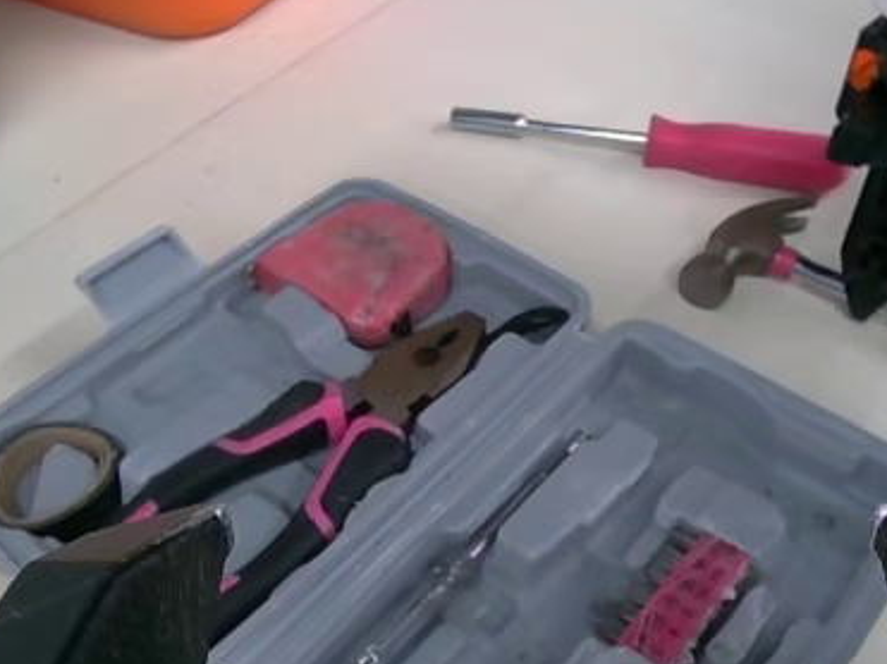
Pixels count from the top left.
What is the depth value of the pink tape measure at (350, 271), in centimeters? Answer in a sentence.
The depth of the pink tape measure at (350, 271) is 33.5 cm.
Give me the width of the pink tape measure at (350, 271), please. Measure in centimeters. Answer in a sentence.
To grasp the pink tape measure at (350, 271), the gripper must open about 6.1 cm.
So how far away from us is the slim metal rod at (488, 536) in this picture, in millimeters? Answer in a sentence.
In camera coordinates, the slim metal rod at (488, 536) has a depth of 276 mm.
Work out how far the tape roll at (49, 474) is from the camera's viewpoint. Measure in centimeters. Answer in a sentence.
The distance from the camera to the tape roll at (49, 474) is 29.0 cm.
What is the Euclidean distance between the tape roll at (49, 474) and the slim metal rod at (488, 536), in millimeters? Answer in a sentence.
The segment joining the tape roll at (49, 474) and the slim metal rod at (488, 536) has a length of 138 mm.
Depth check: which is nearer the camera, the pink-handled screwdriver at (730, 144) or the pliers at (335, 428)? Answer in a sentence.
Of the pink-handled screwdriver at (730, 144) and the pliers at (335, 428), the camera is closer to the pliers.
